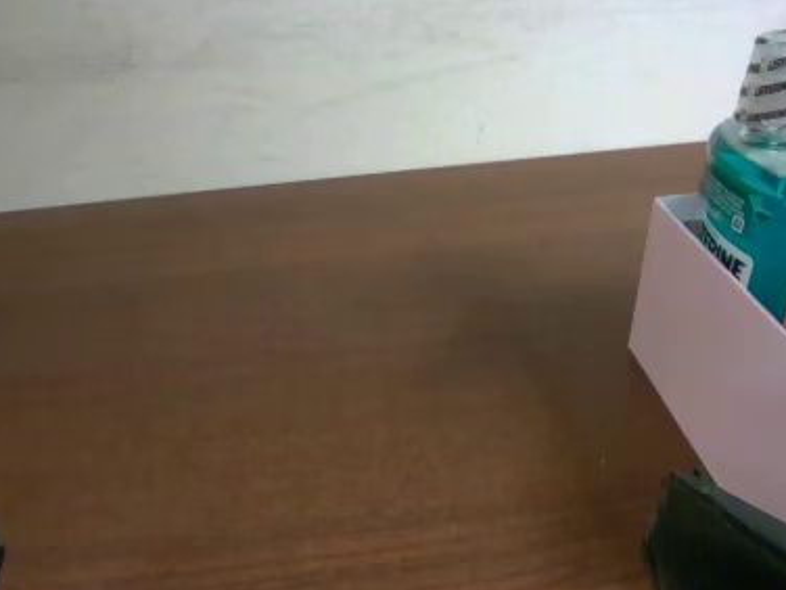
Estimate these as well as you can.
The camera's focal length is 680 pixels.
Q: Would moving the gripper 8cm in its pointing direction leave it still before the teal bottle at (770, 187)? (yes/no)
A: Yes.
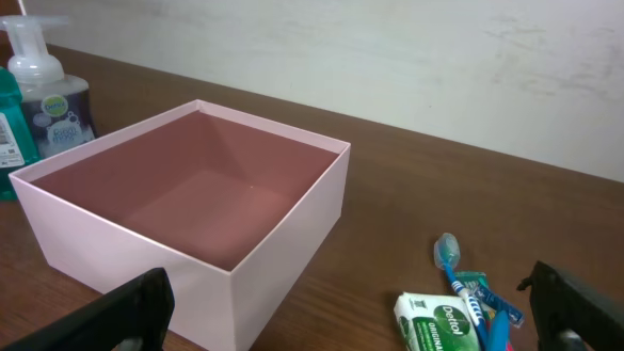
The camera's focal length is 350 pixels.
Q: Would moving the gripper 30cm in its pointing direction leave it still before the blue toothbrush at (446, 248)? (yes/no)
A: No.
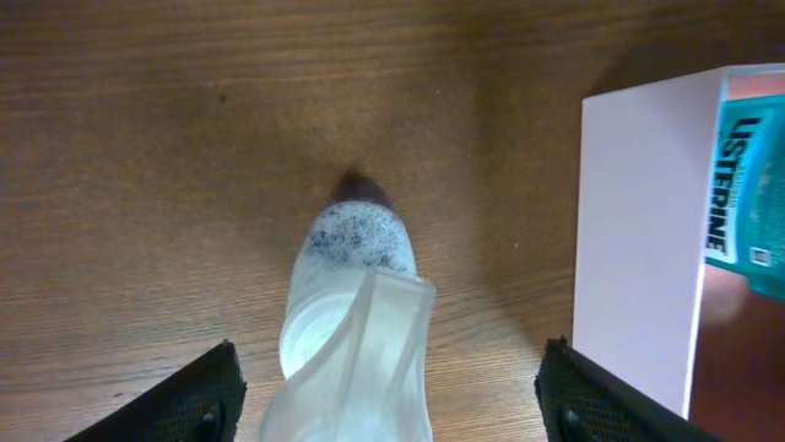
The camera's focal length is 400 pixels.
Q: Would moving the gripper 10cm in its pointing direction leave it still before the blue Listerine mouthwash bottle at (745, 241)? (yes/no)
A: No.
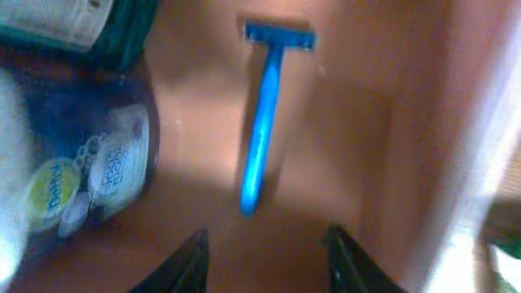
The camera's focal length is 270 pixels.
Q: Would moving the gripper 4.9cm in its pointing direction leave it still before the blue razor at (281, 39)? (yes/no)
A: Yes.
